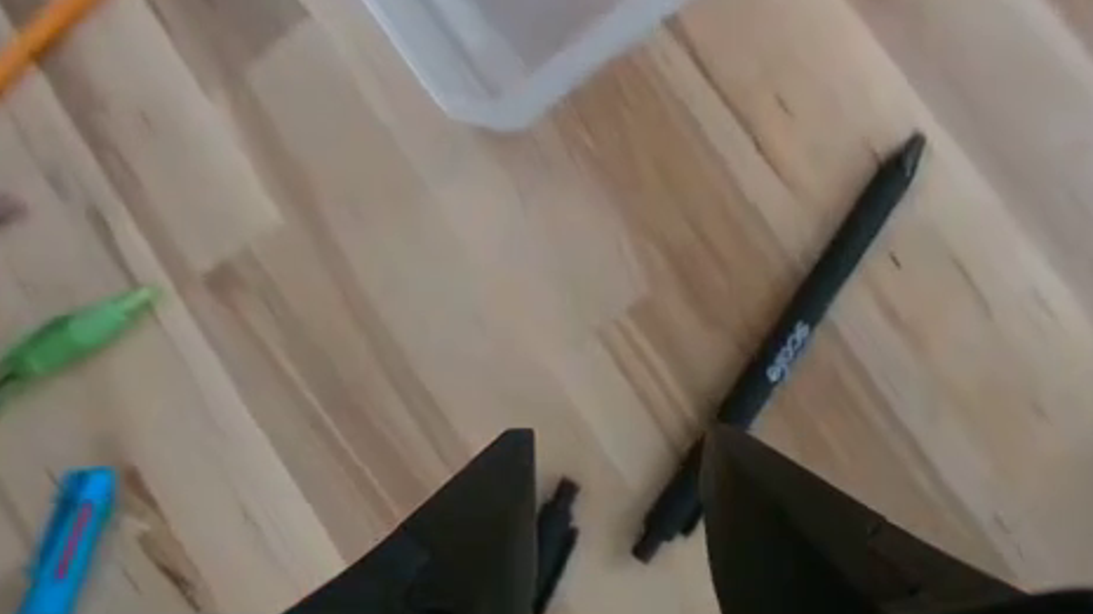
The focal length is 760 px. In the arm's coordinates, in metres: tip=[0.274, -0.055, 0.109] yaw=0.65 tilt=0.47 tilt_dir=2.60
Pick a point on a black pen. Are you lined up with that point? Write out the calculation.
Black pen: at (673, 516)
Where the gripper would land: (654, 417)
Offset right in the image ≈ 0.006 m
Offset up in the image ≈ -0.028 m
Image right, in the arm's axes = (cos(yaw), sin(yaw)) = (cos(0.65), sin(0.65)) = (0.796, 0.605)
Image up, in the arm's axes = (-sin(yaw), cos(yaw)) = (-0.605, 0.796)
Move = offset right * image right + offset up * image up = 0.006 * (0.796, 0.605) + (-0.028) * (-0.605, 0.796) = (0.022, -0.019) m
Target = tip + move = (0.274, -0.055) + (0.022, -0.019) = (0.296, -0.074) m
Distance to move = sqrt(0.022^2 + (-0.019)^2) = 0.029 m
Lined up (within 0.02 m)? 0.029 >= 0.02, so no
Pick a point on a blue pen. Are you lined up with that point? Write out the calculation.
Blue pen: at (88, 492)
Where the gripper would land: (654, 417)
Offset right in the image ≈ -0.178 m
Offset up in the image ≈ -0.026 m
Image right, in the arm's axes = (cos(yaw), sin(yaw)) = (cos(0.65), sin(0.65)) = (0.796, 0.605)
Image up, in the arm's axes = (-sin(yaw), cos(yaw)) = (-0.605, 0.796)
Move = offset right * image right + offset up * image up = -0.178 * (0.796, 0.605) + (-0.026) * (-0.605, 0.796) = (-0.126, -0.128) m
Target = tip + move = (0.274, -0.055) + (-0.126, -0.128) = (0.148, -0.183) m
Distance to move = sqrt((-0.126)^2 + (-0.128)^2) = 0.180 m
Lined up (within 0.02 m)? 0.180 >= 0.02, so no
